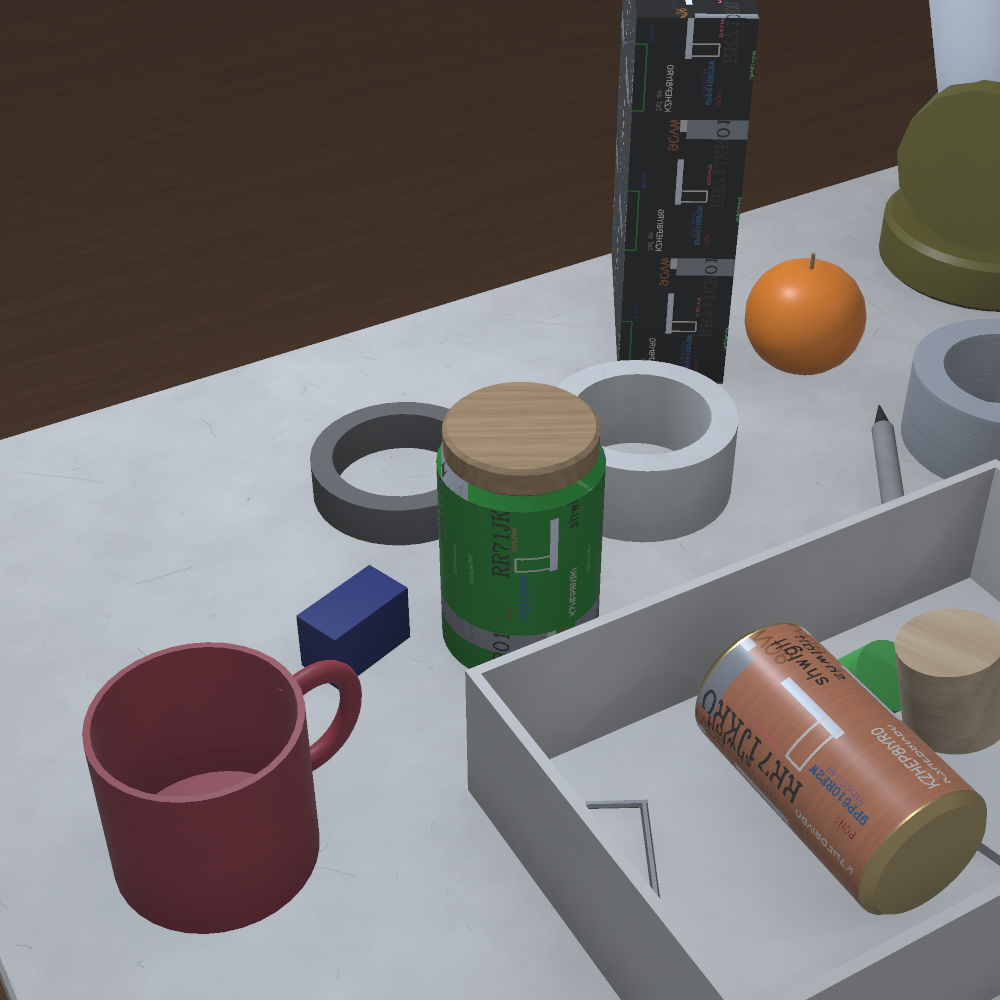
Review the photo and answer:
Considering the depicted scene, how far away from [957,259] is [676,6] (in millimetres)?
291

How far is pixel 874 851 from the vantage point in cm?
63.1

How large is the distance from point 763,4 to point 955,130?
2.639 metres

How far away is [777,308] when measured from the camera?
3.118ft

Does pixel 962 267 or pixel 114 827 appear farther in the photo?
pixel 962 267

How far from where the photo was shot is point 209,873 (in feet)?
2.108

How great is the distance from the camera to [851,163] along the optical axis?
2.885 m

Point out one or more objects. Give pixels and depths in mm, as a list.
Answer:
- block (355, 622): 766 mm
- can (840, 769): 652 mm

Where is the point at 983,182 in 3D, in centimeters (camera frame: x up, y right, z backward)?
(19.9, 30.2, -100.4)

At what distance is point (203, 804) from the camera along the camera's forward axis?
0.618 metres

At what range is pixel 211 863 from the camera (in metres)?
0.639

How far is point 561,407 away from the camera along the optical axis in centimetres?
73.5

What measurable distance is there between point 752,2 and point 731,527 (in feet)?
0.919

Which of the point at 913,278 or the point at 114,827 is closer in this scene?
the point at 114,827

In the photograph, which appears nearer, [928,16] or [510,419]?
[510,419]

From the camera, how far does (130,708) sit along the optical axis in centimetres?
68.2

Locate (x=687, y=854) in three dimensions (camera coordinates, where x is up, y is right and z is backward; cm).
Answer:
(-15.3, 8.1, -69.4)

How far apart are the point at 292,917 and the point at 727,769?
0.206 meters
